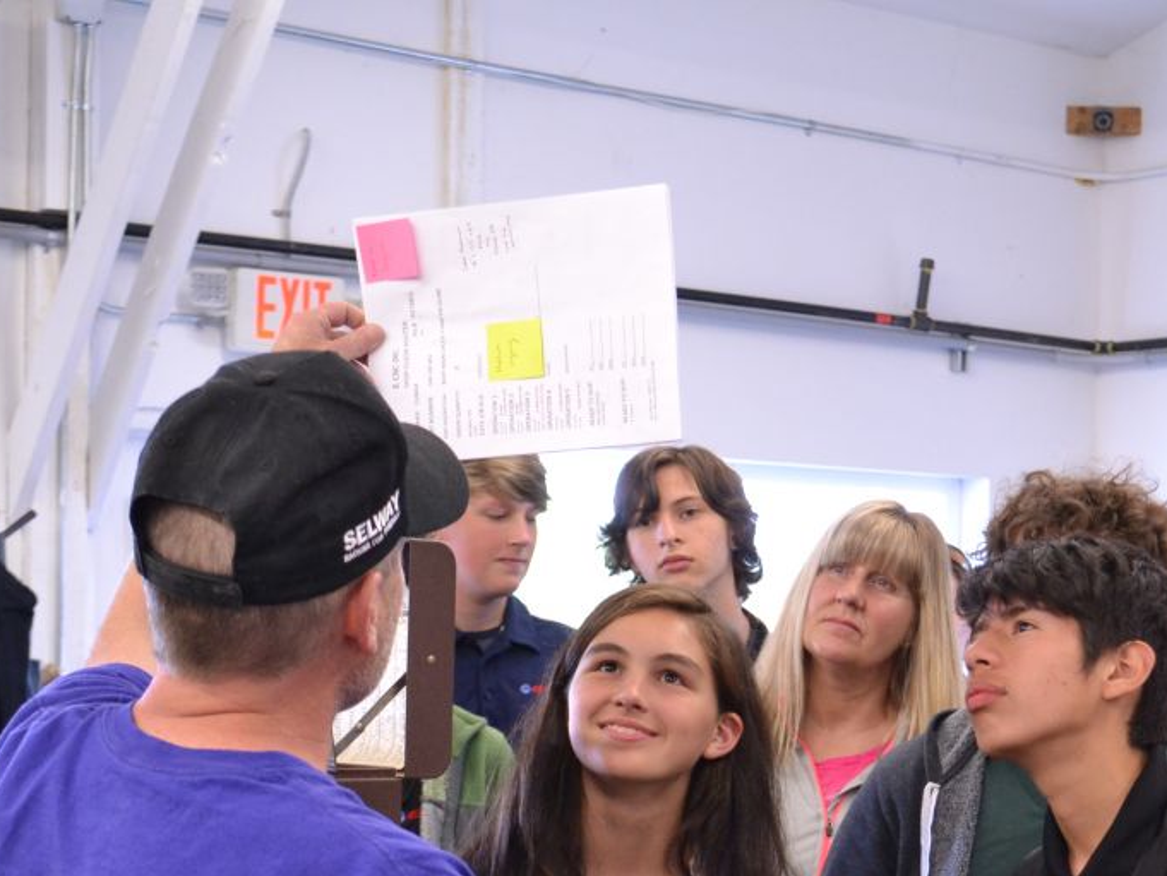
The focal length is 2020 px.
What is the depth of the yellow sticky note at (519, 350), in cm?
212.5
